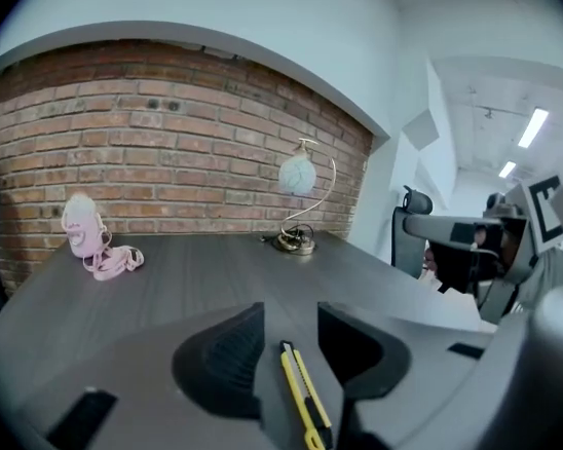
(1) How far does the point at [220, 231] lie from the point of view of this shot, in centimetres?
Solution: 59.8
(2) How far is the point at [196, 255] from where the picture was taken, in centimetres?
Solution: 42.4
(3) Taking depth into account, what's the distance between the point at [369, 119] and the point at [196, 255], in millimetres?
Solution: 967
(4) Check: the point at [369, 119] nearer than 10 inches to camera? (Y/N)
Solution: N.
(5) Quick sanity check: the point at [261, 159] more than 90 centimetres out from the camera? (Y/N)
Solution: N.
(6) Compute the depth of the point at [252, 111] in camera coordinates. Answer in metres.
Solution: 0.503
